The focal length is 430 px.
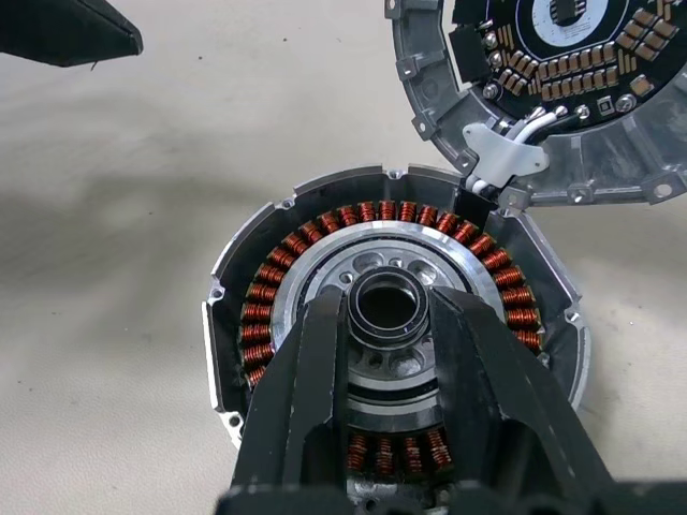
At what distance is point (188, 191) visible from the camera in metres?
0.171

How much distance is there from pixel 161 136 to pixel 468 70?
5.47 inches

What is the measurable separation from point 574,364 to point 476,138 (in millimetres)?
61

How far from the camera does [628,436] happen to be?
4.35 inches

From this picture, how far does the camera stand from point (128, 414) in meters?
0.126

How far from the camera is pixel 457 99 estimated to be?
0.366ft

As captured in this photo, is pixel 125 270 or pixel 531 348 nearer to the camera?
pixel 531 348

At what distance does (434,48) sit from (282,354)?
87mm

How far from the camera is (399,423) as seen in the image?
0.299 ft

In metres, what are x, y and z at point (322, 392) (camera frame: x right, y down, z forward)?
(-0.003, 0.021, 0.066)

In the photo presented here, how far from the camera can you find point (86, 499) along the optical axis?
0.114 m

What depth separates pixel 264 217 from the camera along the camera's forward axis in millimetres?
113

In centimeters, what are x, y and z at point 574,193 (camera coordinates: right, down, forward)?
(5.7, -1.6, 10.2)

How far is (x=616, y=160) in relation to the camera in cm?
9.3

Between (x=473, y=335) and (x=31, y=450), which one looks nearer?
(x=473, y=335)

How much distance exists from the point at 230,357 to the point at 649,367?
0.117 metres

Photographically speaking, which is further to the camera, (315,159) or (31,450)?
(315,159)

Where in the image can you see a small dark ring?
[386,306]
